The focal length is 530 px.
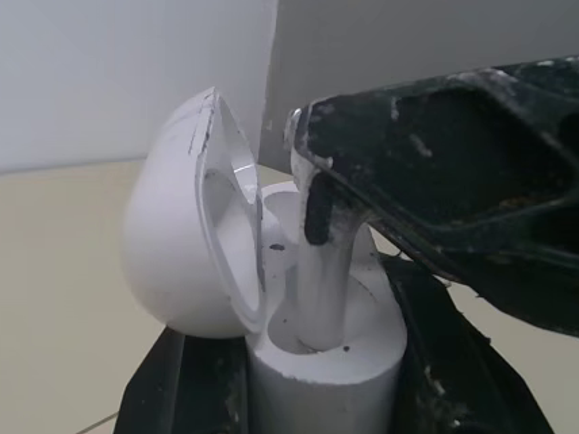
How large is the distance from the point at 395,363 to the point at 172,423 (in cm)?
2.6

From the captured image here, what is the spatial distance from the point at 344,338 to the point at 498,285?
20 millimetres

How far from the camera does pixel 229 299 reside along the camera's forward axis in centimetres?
6.0

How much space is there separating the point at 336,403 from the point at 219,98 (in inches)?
1.82

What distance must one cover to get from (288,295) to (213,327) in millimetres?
12

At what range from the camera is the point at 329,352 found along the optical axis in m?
0.064

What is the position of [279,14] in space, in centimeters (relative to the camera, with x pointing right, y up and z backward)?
(-1.6, 30.7, -81.5)

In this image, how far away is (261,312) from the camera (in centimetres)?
6.7

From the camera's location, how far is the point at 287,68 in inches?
32.88

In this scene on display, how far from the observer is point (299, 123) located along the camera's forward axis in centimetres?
5.7

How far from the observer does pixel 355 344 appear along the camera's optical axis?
0.065 meters

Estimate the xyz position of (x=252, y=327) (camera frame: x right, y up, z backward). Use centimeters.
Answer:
(-0.4, -1.3, -6.4)

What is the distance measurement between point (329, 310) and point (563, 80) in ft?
0.119

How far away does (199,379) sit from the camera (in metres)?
0.060

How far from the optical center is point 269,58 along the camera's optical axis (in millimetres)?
834

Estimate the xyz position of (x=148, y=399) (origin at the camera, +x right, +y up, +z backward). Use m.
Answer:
(-0.016, -0.021, -0.059)

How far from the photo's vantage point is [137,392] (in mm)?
60
